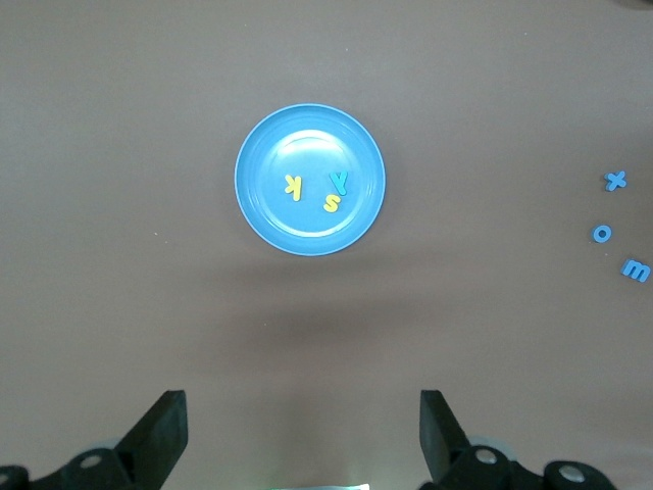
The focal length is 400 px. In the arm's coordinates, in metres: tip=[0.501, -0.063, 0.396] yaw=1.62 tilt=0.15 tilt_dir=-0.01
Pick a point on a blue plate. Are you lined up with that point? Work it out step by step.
Blue plate: pixel (309, 179)
Spot straight below the gripper: (324, 227)
Error right in the image ≈ -0.019 m
Error up in the image ≈ 0.066 m
Image right, in the arm's axes = (cos(yaw), sin(yaw)) = (cos(1.62), sin(1.62)) = (-0.049, 0.999)
Image up, in the arm's axes = (-sin(yaw), cos(yaw)) = (-0.999, -0.049)
Move = error right · image right + error up · image up = -0.019 · (-0.049, 0.999) + 0.066 · (-0.999, -0.049) = (-0.065, -0.022) m
Goal = tip + move = (0.501, -0.063) + (-0.065, -0.022) = (0.436, -0.085) m
Length of the move = √((-0.065)² + (-0.022)²) = 0.069 m
Lined up (within 0.02 m)? 0.069 ≥ 0.02, so no
